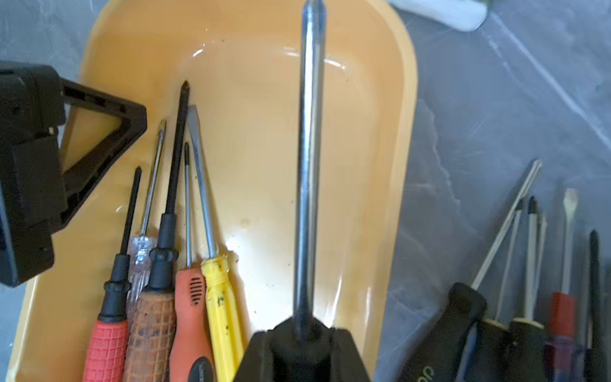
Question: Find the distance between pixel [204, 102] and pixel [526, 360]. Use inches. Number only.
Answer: 9

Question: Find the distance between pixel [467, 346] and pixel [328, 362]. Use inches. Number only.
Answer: 7

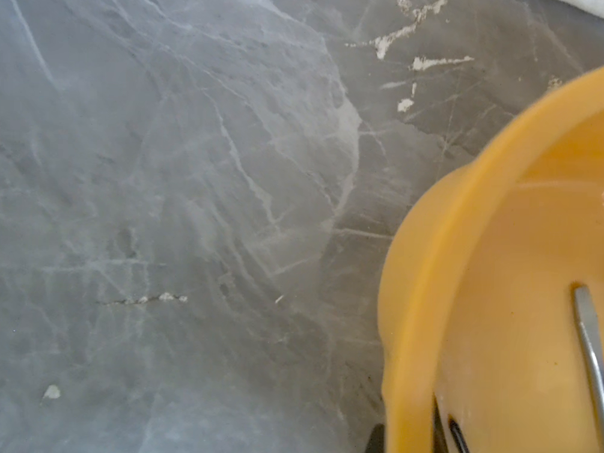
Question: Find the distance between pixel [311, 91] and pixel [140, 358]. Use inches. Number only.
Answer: 4

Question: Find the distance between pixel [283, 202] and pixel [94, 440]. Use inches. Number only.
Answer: 4

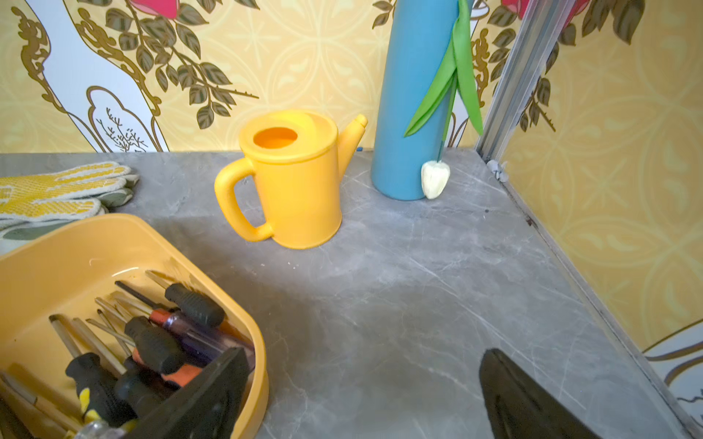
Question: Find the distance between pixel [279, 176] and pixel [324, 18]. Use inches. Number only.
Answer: 11

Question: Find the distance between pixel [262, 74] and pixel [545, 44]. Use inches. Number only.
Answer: 17

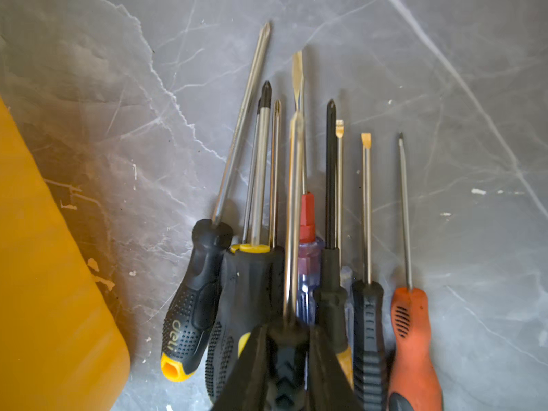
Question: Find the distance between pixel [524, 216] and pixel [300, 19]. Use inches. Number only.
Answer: 6

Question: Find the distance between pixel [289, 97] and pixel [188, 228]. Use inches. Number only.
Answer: 4

